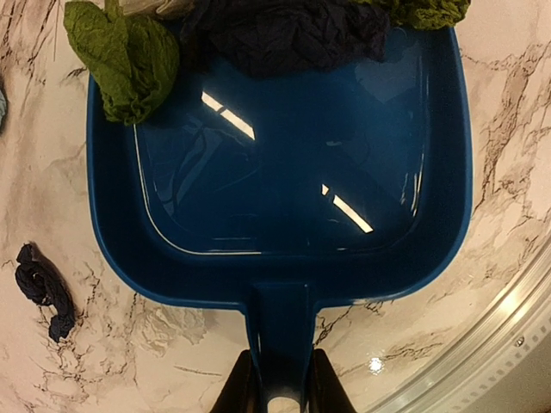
range to the dark scrap at (x=43, y=288):
0.116 m
range to the green wad at (x=125, y=56):
0.059 m
range to point (x=370, y=307):
0.136 m
range to point (x=215, y=224):
0.100 m
